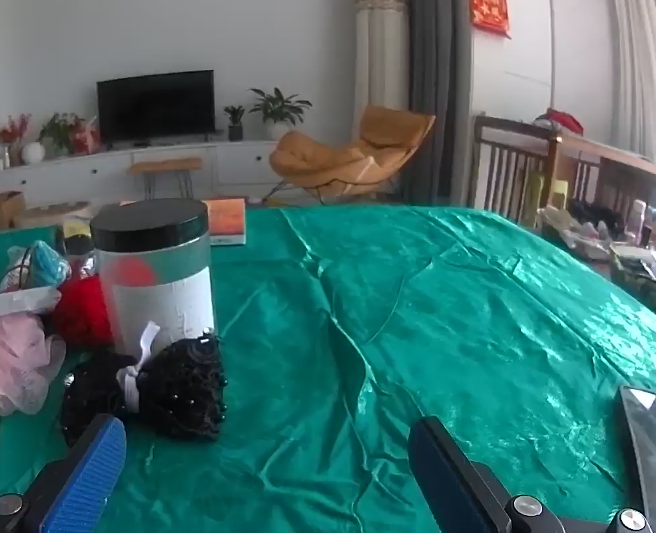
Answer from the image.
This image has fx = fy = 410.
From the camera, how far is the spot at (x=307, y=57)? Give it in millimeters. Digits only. 2842
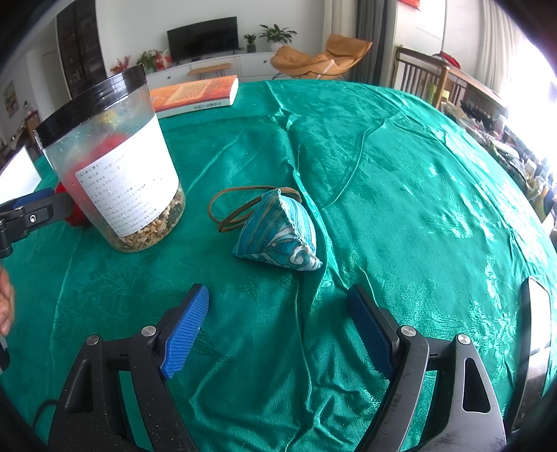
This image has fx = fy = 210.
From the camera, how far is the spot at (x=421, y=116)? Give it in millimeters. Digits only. 327
